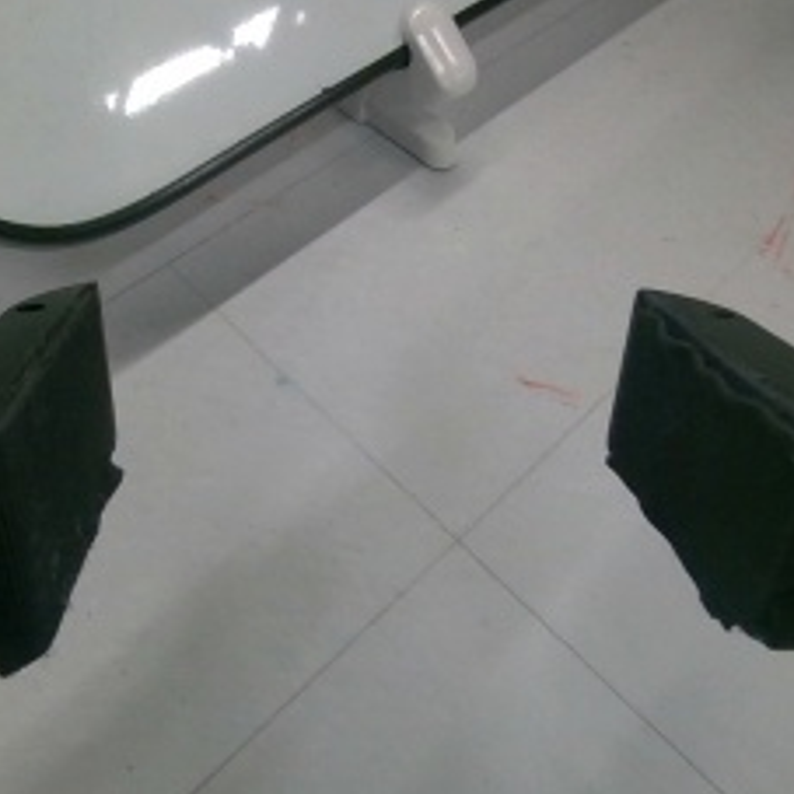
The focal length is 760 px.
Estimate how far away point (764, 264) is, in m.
0.187
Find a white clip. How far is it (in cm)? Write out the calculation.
Pixel: (397, 103)
Endpoints: (394, 140), (460, 37)
Apparent span = sqrt((460 - 394)**2 + (140 - 37)**2) = 122 px
True span ~ 3.2 cm
Distance = focal length * true span / apparent span = 760 * 3.2 / 122 = 19.9 cm
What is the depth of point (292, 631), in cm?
13.7
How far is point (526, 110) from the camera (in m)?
0.214
